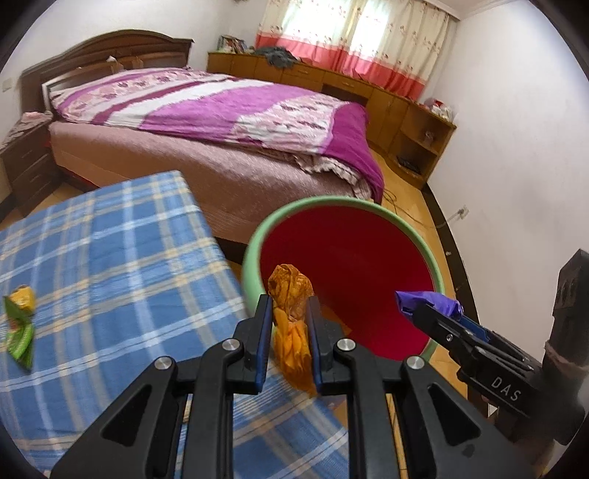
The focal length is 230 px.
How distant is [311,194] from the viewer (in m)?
0.597

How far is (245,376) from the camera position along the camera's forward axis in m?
0.065

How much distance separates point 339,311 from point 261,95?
1.260 meters

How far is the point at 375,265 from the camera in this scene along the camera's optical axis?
1.143ft

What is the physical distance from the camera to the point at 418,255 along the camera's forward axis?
283mm

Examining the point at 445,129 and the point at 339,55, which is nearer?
the point at 445,129

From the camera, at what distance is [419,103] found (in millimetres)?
2104

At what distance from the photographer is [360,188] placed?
0.599 metres

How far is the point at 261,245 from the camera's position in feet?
0.741

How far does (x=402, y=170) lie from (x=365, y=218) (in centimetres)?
218.9

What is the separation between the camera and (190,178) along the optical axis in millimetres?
630

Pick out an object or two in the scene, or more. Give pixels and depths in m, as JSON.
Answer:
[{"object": "crumpled orange wrapper", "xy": [291, 295], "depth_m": 0.115}, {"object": "bin", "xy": [254, 254], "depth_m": 0.212}, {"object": "worktop", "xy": [110, 258], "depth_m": 0.191}]

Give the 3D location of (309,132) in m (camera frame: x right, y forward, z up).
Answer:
(0.052, 0.631, 0.339)

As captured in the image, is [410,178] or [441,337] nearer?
[441,337]

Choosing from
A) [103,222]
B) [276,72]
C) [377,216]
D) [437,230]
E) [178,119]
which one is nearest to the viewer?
[103,222]

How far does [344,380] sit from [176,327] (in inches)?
6.34

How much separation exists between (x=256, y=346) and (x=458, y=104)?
2579 mm

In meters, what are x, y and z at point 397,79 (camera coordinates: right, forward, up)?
(1.391, 2.167, 2.178)
